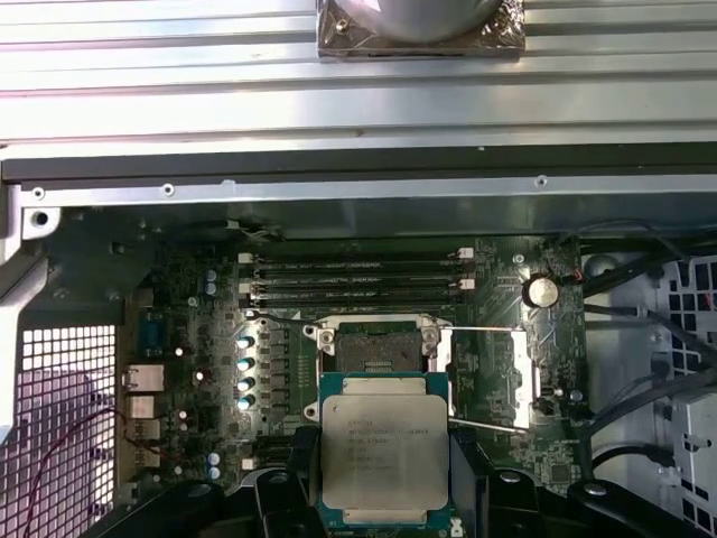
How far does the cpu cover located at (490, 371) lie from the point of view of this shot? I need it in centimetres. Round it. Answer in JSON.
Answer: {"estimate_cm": 30}
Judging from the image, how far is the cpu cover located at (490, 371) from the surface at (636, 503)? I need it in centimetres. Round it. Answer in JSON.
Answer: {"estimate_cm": 21}
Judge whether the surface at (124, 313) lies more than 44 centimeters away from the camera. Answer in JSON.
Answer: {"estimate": false}
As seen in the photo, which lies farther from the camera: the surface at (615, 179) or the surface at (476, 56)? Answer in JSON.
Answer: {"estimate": "surface at (476, 56)"}
